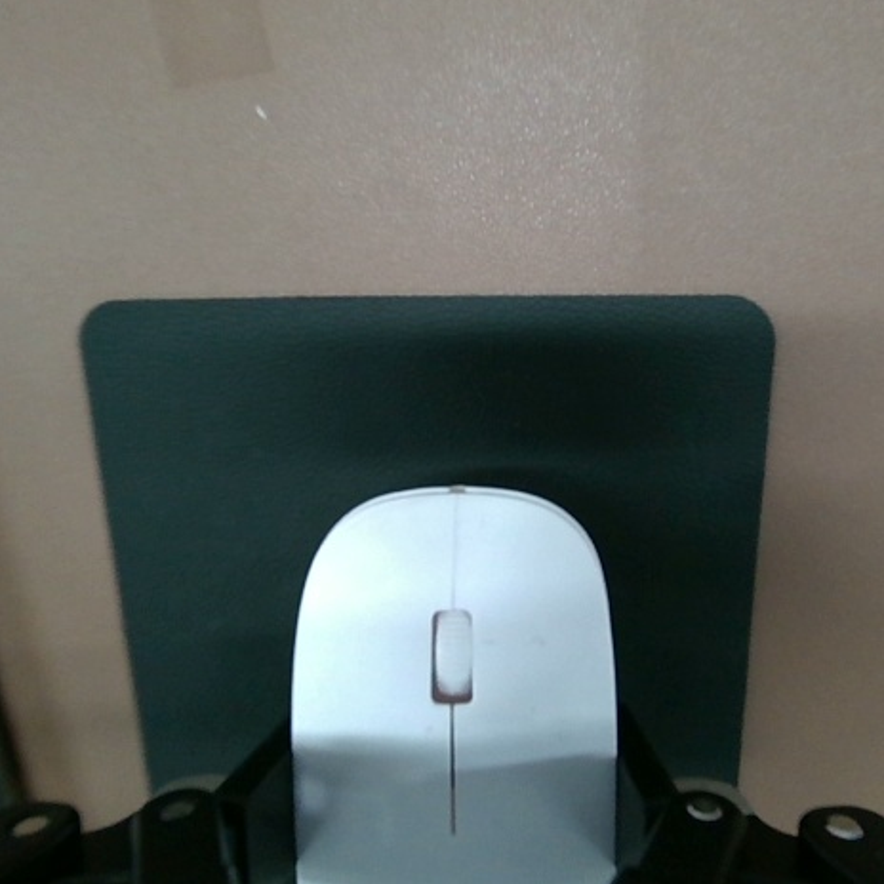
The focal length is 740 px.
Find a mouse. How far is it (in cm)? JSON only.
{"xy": [454, 683], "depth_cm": 13.3}
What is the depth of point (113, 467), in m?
0.180
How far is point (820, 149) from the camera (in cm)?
15.3
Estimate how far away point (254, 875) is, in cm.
11.9
